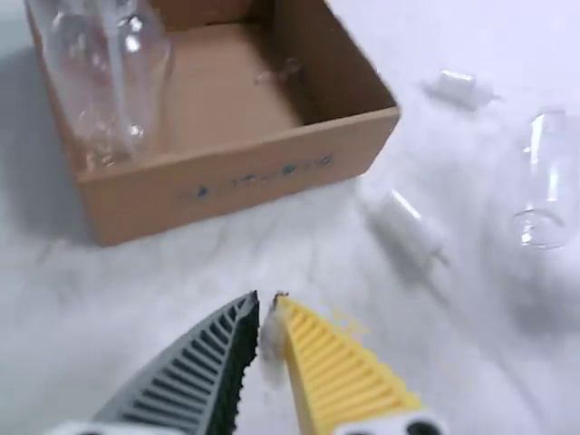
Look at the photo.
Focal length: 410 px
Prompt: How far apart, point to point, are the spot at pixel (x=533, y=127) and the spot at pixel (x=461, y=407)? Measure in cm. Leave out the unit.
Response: 23.4

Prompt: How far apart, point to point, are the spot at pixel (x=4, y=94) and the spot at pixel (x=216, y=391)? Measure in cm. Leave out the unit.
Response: 24.8

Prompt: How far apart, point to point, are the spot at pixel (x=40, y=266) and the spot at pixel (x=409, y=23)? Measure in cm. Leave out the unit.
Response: 34.7

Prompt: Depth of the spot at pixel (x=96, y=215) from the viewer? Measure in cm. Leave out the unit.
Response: 19.0

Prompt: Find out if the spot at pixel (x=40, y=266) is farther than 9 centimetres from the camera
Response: Yes

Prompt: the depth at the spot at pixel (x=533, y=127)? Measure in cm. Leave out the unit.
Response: 33.0

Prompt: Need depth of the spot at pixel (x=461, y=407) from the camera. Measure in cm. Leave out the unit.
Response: 20.9

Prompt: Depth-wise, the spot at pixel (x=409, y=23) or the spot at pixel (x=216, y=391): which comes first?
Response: spot at pixel (x=216, y=391)

